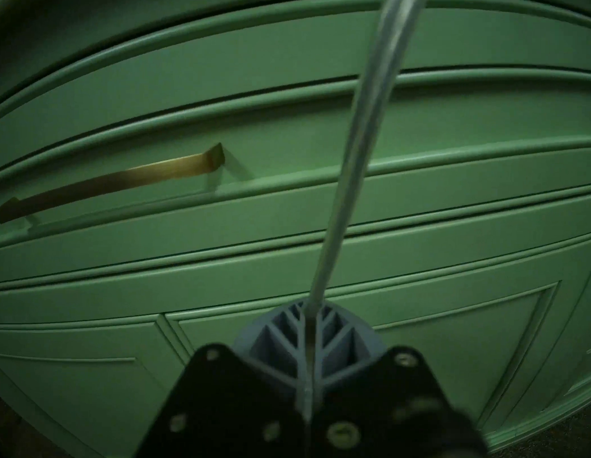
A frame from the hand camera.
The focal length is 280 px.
closest to cam between the point at x=178, y=148 and the point at x=564, y=289? The point at x=178, y=148
closest to cam between the point at x=87, y=452 and the point at x=218, y=325? The point at x=218, y=325
closest to cam between the point at x=568, y=328 and the point at x=294, y=89? The point at x=294, y=89
